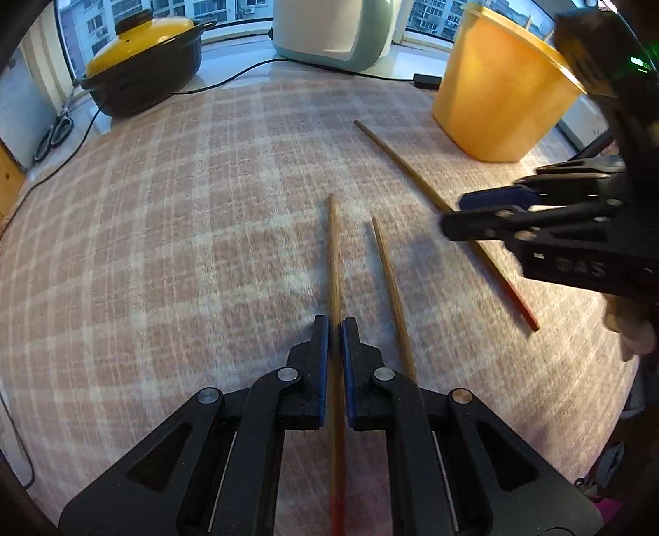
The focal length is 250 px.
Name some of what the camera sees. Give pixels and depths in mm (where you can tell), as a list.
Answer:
- yellow lid (141, 43)
- yellow container (501, 87): 130 mm

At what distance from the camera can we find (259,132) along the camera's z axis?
180 mm

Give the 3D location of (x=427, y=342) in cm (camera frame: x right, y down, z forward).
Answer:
(5.5, 4.5, 12.9)

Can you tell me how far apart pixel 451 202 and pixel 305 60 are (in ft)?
0.810

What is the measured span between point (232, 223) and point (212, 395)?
0.342 feet

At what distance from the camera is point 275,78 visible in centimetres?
22.5

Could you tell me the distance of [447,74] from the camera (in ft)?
0.586

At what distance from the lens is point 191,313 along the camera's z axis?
0.119 meters

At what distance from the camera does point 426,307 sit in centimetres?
13.7

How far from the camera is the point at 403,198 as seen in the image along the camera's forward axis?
16.8 centimetres

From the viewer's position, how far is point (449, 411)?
0.060m

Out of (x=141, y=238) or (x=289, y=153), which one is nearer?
(x=141, y=238)

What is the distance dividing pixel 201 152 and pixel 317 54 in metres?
0.195

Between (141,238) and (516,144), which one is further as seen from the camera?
(516,144)

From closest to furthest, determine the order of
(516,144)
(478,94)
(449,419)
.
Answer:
(449,419) → (478,94) → (516,144)

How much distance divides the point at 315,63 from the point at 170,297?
298 mm

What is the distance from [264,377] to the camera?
7.4 centimetres

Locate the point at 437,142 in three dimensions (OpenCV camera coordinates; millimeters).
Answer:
(102, -112, 205)
